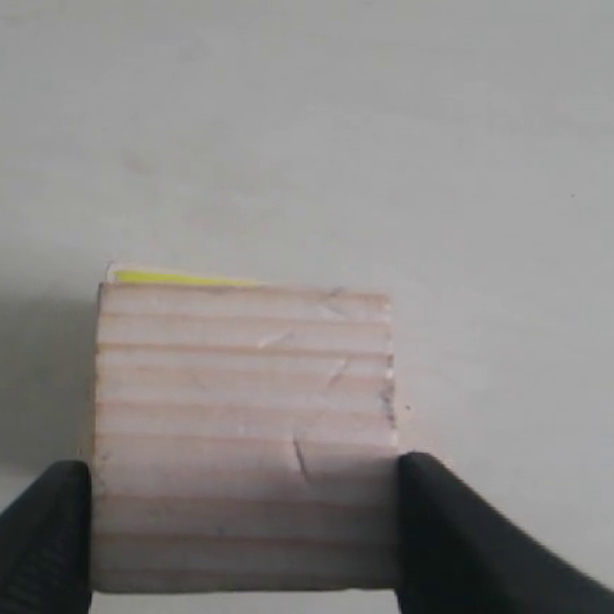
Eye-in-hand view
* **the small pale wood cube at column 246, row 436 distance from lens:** 11 cm.
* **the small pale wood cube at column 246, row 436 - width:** 5 cm.
